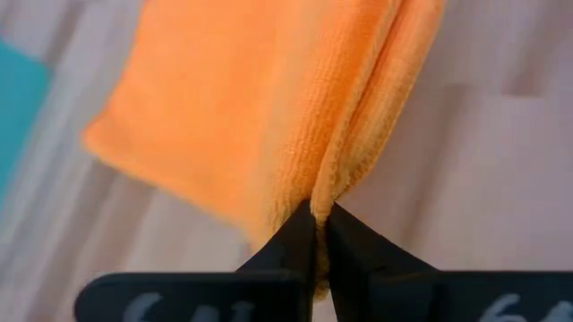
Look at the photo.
[request] Given the point at <103, 97> and the point at <218, 227>, return the one closer to the camera.
[reply] point at <218, 227>
[request] Checking: how far is the point at <350, 266> from the point at <388, 181> (cm)?
[reply] 12.5
[request] The point at <202, 24>: how much farther than the point at <350, 266> (cm)?
[reply] 17.0
[request] What's the depth of the point at <4, 88> in this frame (cm)?
[reply] 26.6
[request] distance camera the point at <388, 181>
Answer in cm.
[reply] 18.3
